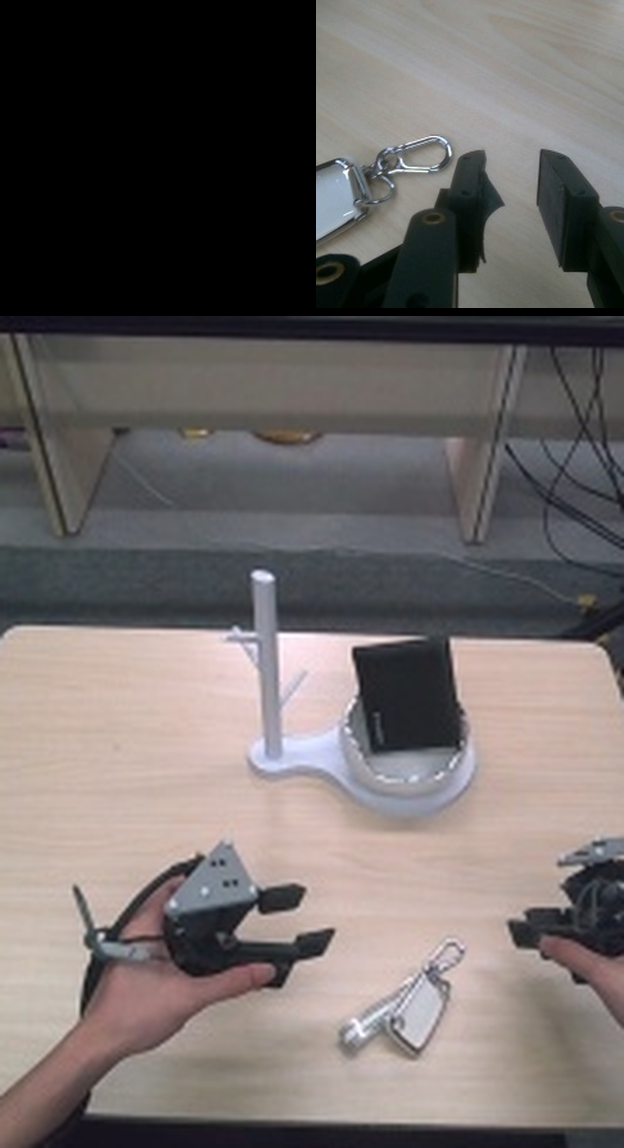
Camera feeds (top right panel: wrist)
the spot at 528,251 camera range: 0.142 meters
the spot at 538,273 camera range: 0.138 meters
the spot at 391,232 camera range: 0.164 meters
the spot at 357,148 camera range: 0.187 meters
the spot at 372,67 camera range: 0.206 meters
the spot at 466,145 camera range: 0.169 meters
